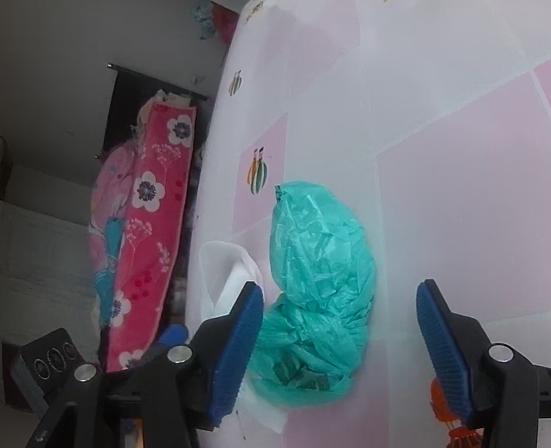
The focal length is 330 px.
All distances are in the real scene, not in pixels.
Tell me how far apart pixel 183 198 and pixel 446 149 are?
219.0 cm

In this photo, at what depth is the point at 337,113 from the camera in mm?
235

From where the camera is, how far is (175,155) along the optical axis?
7.412 feet

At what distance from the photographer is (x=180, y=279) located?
7.093 ft

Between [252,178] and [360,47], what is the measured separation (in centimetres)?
17.2

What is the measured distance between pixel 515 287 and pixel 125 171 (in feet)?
8.828

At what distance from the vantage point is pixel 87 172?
3.706 meters

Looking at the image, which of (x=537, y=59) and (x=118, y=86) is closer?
(x=537, y=59)

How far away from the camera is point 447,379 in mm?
75

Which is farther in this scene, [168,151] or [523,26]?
[168,151]

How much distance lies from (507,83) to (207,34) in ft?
5.221

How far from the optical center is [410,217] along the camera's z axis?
6.19 inches

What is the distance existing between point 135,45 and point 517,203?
244.8cm

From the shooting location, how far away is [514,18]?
0.111 meters

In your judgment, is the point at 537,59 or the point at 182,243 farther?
the point at 182,243

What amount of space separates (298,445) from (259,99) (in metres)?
0.366

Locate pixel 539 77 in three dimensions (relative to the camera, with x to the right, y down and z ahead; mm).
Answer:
(114, -65, 100)

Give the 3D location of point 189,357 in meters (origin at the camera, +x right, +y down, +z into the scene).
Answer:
(-0.023, 0.034, 0.078)

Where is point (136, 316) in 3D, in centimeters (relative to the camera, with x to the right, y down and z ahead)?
(-87.4, 56.2, 185.4)

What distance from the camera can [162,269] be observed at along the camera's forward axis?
2.011m

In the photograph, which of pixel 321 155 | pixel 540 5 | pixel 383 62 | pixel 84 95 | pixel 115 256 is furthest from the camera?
pixel 84 95

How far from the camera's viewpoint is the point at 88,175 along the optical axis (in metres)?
3.785

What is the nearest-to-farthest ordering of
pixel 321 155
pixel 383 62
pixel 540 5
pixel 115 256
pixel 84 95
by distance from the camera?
pixel 540 5
pixel 383 62
pixel 321 155
pixel 115 256
pixel 84 95
